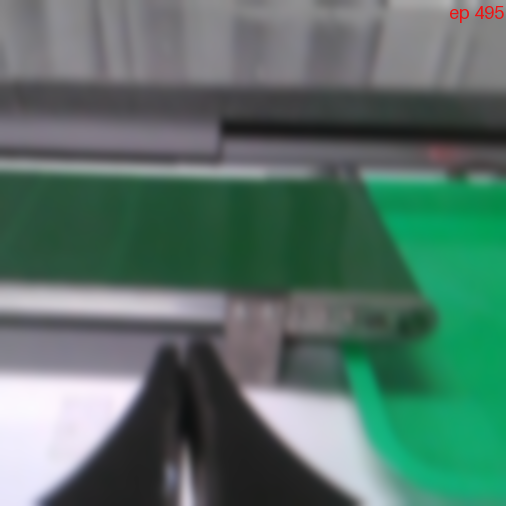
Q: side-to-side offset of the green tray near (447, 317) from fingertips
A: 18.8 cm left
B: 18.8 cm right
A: B
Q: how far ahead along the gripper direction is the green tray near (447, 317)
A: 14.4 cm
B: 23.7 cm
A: B
